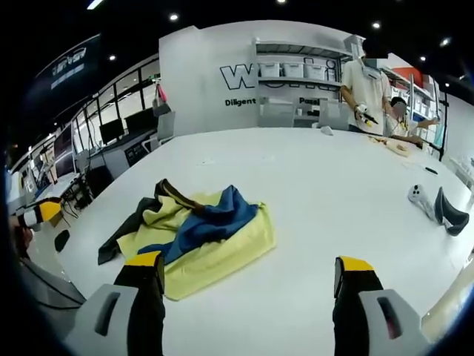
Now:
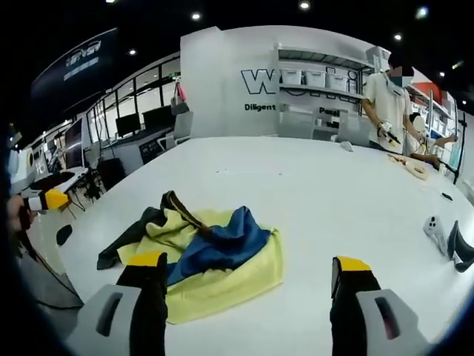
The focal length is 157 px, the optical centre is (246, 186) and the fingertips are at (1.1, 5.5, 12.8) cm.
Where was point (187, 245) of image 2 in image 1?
[182, 223]
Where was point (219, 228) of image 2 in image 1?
[211, 206]
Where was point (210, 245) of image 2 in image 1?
[204, 221]
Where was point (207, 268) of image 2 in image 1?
[203, 242]
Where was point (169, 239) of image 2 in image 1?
[165, 223]
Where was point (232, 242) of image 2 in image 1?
[223, 216]
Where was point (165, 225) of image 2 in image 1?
[160, 210]
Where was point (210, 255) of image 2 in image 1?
[204, 229]
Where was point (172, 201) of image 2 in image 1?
[165, 188]
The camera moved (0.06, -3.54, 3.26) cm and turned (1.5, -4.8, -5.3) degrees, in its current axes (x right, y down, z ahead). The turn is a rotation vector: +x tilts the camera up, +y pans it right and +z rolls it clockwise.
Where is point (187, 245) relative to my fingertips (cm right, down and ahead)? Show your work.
Match in image 1: (182, 223)
Lens distortion: too large to triangulate
Depth by eye ~ 24.8 cm
Right of the camera ~ -10.3 cm
Down from the camera ~ 10.5 cm
From the fingertips = (right, down, depth) - fingertips = (-10.3, 10.5, 24.8) - (1.1, 5.5, 12.8) = (-11.4, 5.0, 12.0) cm
Would the fingertips close on that exact spot? no
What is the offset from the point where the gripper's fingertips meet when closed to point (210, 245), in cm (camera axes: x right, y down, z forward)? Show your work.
Match in image 1: (204, 221)
Lens distortion: too large to triangulate
Depth by eye ~ 25.0 cm
Right of the camera ~ -6.1 cm
Down from the camera ~ 10.2 cm
From the fingertips = (right, down, depth) - fingertips = (-6.1, 10.2, 25.0) - (1.1, 5.5, 12.8) = (-7.2, 4.7, 12.2) cm
Would the fingertips close on that exact spot? no
